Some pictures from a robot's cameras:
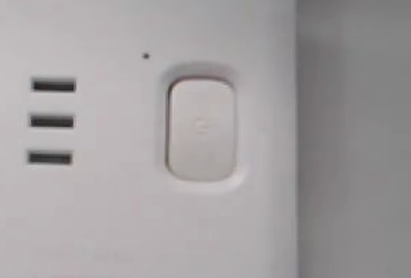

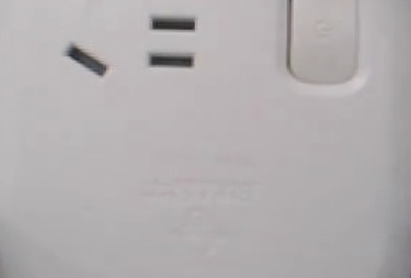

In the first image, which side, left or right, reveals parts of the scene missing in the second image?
Right
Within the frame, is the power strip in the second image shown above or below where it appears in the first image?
Above
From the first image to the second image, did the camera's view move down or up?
Down
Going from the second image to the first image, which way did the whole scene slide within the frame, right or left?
Left
